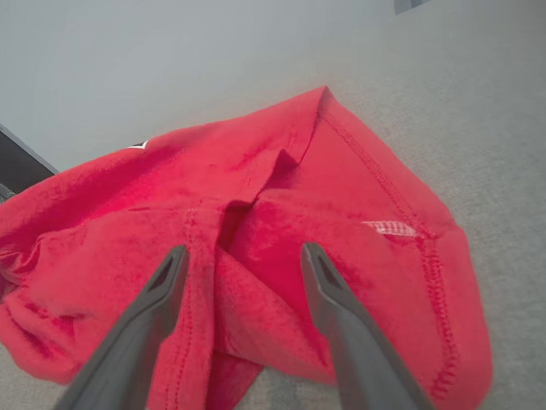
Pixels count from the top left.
Query: If you measured from the camera, would point column 39, row 233 or point column 431, row 30 be closer?
(a) point column 431, row 30
(b) point column 39, row 233
Result: b
Query: depth from camera for point column 225, row 265
(a) 11.8 cm
(b) 3.3 cm
(c) 6.2 cm
Result: a
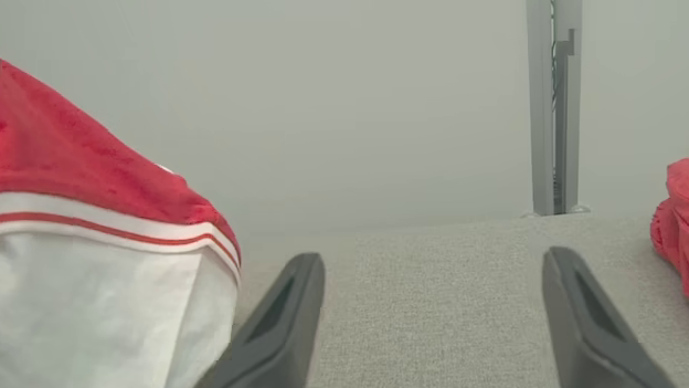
Query: If you measured from the camera, would point column 266, row 129 or point column 308, row 318 be closer?
(a) point column 266, row 129
(b) point column 308, row 318
Result: b
Query: depth from camera for point column 318, row 206
(a) 145.3 cm
(b) 83.9 cm
Result: b
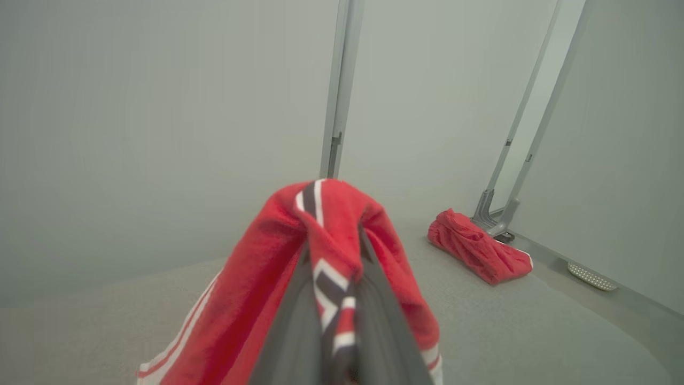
Query: If you measured from the camera, would point column 585, row 190 or point column 186, row 140 be closer?
(a) point column 186, row 140
(b) point column 585, row 190
Result: a
Query: depth from camera for point column 168, row 76
(a) 30.5 cm
(b) 46.8 cm
Result: b
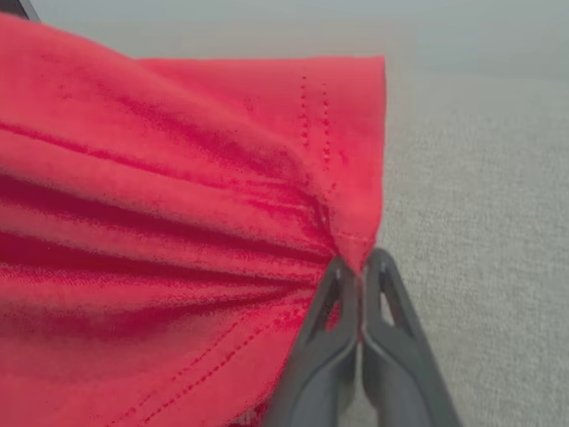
Query: If you measured from the camera, would point column 511, row 302 or point column 129, row 9 be closer?
(a) point column 511, row 302
(b) point column 129, row 9
Result: a
Query: depth from camera for point column 291, row 19
(a) 102.5 cm
(b) 44.9 cm
(c) 67.8 cm
(d) 155.1 cm
Result: c
